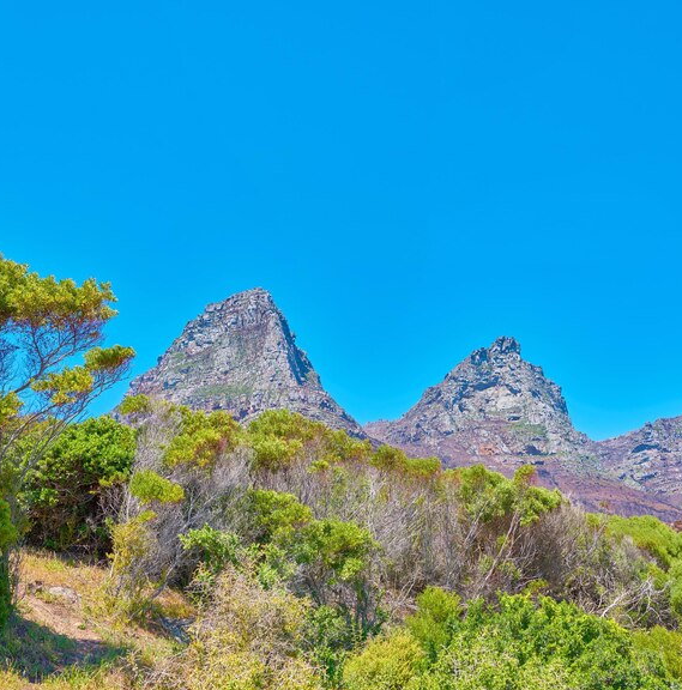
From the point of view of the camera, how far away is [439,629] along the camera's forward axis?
12.0 metres

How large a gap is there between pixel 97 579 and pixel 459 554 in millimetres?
12485

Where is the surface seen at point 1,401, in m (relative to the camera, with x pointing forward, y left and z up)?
(7.65, 5.31, -0.90)

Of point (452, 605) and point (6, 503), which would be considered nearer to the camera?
point (6, 503)

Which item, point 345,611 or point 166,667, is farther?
point 345,611

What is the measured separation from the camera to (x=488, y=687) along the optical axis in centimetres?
599

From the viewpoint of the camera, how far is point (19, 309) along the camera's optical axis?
27.2ft

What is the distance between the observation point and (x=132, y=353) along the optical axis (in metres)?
9.80

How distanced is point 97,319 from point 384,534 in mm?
11745

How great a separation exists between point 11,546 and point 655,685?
38.3ft

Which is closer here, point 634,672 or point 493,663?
point 493,663

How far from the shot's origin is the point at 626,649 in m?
10.7

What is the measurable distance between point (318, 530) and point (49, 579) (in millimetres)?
6621

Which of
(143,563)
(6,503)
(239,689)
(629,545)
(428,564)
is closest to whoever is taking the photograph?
(239,689)

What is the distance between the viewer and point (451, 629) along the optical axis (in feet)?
38.9

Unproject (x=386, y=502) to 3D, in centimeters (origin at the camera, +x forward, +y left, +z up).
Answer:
(1884, -174, -607)

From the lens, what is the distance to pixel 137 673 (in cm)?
789

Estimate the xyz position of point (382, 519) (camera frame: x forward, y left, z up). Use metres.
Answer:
(17.13, -1.46, -6.10)

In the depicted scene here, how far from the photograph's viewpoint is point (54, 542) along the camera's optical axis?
14765 millimetres

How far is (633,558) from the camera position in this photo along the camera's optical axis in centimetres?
2377

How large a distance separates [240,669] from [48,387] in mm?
5890

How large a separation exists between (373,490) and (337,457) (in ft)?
22.4

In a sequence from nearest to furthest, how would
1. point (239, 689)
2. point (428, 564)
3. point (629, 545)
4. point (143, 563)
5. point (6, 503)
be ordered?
point (239, 689) < point (6, 503) < point (143, 563) < point (428, 564) < point (629, 545)
